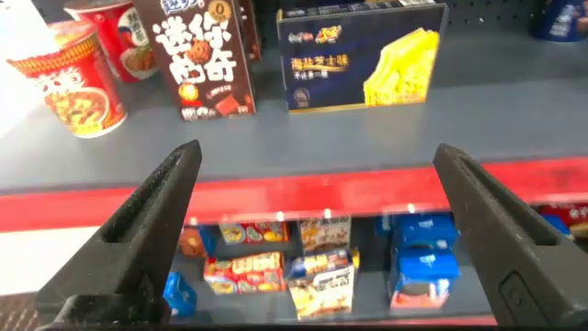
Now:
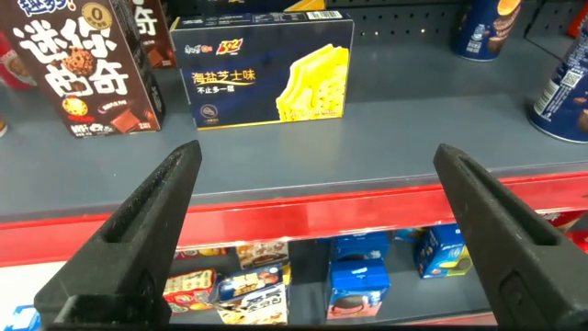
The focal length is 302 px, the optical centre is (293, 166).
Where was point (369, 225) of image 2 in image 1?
hidden
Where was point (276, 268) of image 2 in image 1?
[344, 252]
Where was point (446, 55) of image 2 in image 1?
[527, 40]
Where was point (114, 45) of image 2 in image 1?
[229, 36]
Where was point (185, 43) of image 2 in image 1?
[289, 31]
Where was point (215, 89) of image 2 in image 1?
[310, 73]
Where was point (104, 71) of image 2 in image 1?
[217, 59]
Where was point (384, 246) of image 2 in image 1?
[451, 237]
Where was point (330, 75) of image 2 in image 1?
[418, 59]
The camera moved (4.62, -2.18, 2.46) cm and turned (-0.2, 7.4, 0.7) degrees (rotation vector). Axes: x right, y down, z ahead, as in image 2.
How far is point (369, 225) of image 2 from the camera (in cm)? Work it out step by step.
Same point in image 1: hidden, so can't triangulate
Depth ≈ 25.0 cm
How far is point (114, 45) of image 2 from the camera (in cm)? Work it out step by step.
Same point in image 1: (229, 36)
Lens distortion: small
Without the rotation = (229, 36) rotated by (0.2, -7.4, -0.7) degrees = (185, 31)
Disparity in x = 185 - 114 = 71 px
Pixels from centre = 185 - 293 = -108 px
Depth = (focal length × move right - pixels from centre × move ahead) / disparity = (302 × 4.62 - (-108) × 2.46) / 71 = (1395.24 - (-265.68)) / 71 = 1660.92 / 71 = 23.4 cm
